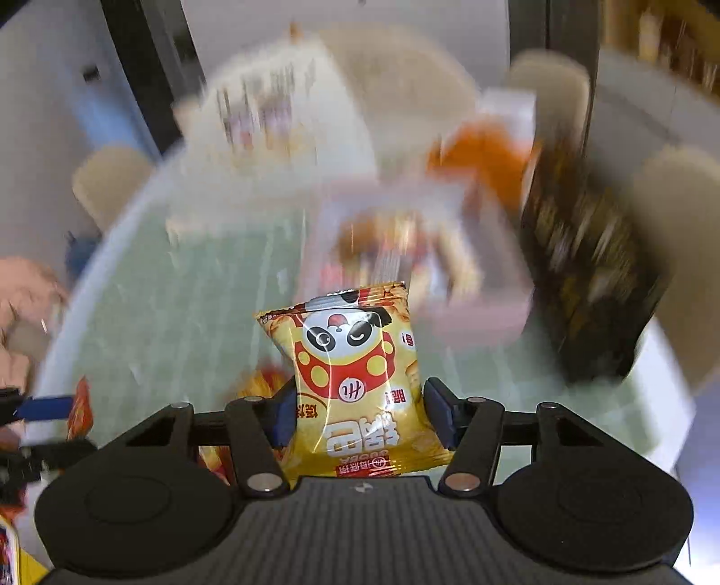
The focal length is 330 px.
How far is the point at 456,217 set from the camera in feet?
1.34

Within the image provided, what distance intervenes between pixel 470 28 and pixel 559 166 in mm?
1839

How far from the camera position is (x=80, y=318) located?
42.6 centimetres

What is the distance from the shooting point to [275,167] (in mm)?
447

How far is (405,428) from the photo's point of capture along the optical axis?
120mm

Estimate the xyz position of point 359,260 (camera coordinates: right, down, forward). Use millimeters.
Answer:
(-4, -48, 363)

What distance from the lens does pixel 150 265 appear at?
469 millimetres

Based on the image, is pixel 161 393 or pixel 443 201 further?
pixel 443 201

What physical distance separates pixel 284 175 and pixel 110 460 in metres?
0.46

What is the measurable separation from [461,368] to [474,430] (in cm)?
22.3

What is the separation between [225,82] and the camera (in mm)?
423

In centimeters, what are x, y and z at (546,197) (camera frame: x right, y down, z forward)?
(19.2, -11.2, 30.2)

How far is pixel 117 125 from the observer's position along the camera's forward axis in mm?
1974

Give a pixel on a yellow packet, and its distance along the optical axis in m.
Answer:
[360,383], 0.122 m

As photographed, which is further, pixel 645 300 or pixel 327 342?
pixel 645 300

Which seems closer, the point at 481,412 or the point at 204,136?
the point at 481,412

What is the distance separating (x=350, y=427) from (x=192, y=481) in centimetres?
7.1

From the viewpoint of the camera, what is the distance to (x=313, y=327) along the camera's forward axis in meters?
0.13
